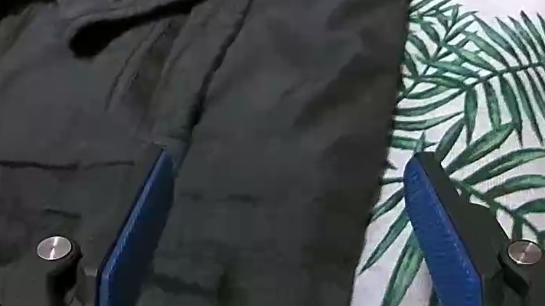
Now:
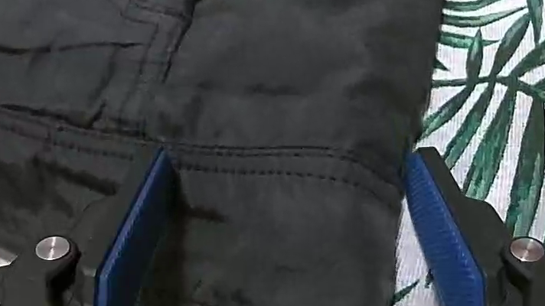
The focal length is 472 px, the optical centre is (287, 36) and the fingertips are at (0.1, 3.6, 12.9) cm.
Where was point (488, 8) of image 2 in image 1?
[433, 112]
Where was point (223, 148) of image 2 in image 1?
[213, 245]
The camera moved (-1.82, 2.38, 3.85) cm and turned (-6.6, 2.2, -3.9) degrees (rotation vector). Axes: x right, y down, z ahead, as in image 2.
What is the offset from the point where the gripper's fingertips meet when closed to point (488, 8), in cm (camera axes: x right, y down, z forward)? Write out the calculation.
Same point in image 1: (433, 112)
Lens distortion: too large to triangulate
Depth by eye ≈ 15.0 cm
Right of the camera ≈ 6.9 cm
Down from the camera ≈ -1.0 cm
From the fingertips = (right, down, depth) - fingertips = (6.9, -1.0, 15.0) - (0.1, 3.6, 12.9) = (6.8, -4.6, 2.1) cm
Between the fingers? no
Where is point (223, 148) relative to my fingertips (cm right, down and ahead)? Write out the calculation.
Same point in image 1: (213, 245)
Lens distortion: too large to triangulate
Depth by eye ≈ 12.0 cm
Right of the camera = (x - centre x) · depth / focal length = (223 - 287) · 12.0 / 472 = -1.6 cm
Down from the camera = (y - centre y) · depth / focal length = (148 - 36) · 12.0 / 472 = 2.8 cm
From the fingertips = (right, down, depth) - fingertips = (-1.6, 2.8, 12.0) - (0.1, 3.6, 12.9) = (-1.7, -0.8, -0.9) cm
Between the fingers? yes
